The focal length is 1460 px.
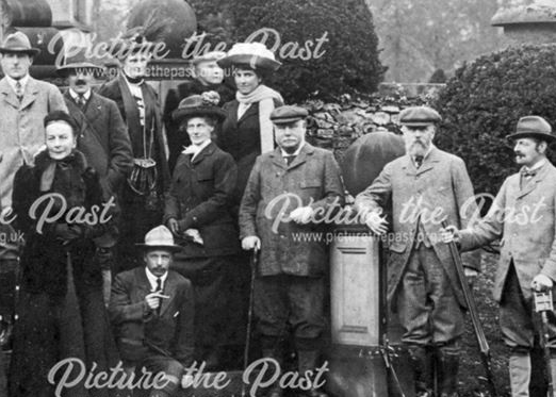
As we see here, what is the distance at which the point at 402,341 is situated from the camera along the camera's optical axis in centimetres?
954

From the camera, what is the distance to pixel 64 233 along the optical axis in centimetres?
883

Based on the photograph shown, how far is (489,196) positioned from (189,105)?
7.53 ft

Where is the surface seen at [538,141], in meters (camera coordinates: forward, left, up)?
(9.45, -1.66, 0.37)

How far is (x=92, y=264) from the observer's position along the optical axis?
29.4 feet

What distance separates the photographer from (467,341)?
11760 millimetres

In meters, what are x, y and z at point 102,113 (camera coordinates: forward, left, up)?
(9.97, 1.20, 0.58)

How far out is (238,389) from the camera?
9586mm

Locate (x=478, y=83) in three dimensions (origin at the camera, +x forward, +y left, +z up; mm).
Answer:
(11115, -1507, 865)

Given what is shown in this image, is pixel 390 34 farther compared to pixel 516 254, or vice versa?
pixel 390 34

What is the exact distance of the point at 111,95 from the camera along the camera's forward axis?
10.5 metres

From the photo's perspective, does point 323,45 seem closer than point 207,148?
No

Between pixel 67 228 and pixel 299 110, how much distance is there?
1894 mm

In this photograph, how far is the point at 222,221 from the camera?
9822 millimetres

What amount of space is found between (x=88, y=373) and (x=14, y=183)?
4.16 feet

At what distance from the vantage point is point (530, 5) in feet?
48.8

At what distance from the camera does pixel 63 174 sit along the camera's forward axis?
29.3 feet

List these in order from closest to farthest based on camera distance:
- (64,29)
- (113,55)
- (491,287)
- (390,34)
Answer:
(113,55) < (491,287) < (64,29) < (390,34)

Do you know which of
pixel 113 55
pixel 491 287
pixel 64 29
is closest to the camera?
pixel 113 55

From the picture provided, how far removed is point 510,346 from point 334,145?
498 centimetres

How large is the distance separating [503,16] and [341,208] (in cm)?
556

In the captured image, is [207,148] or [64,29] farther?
[64,29]

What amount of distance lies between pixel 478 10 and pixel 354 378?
2008 cm
